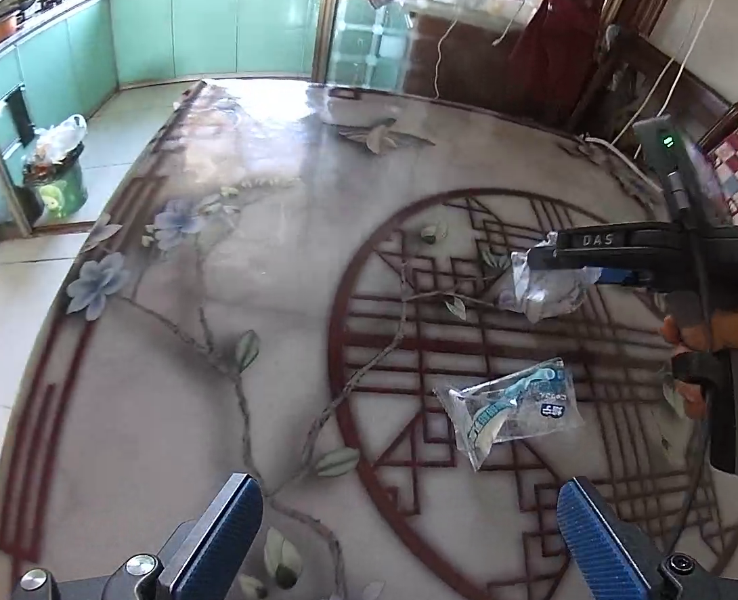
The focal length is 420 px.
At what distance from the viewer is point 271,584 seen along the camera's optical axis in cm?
18.0

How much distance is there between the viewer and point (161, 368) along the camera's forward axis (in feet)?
0.830

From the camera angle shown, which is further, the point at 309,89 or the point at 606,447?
the point at 309,89

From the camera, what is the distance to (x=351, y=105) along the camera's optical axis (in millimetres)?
510

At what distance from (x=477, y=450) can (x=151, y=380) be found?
21.2 cm

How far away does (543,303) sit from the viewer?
295 mm

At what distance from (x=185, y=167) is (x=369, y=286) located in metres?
0.243

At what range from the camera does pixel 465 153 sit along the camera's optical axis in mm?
469

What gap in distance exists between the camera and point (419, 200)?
394mm

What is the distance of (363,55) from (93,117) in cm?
196.3

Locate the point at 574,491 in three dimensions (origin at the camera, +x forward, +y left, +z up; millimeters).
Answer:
(93, -55, -50)

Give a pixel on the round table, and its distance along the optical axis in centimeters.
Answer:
(199,335), 27.2 centimeters

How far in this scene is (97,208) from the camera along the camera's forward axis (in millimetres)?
1432

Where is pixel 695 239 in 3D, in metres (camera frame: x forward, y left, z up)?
(0.171, -0.172, 0.040)

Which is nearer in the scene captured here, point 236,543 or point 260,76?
point 236,543

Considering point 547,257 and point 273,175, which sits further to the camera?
point 273,175

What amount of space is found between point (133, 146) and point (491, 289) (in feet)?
6.675

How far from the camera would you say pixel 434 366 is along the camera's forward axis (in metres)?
0.279
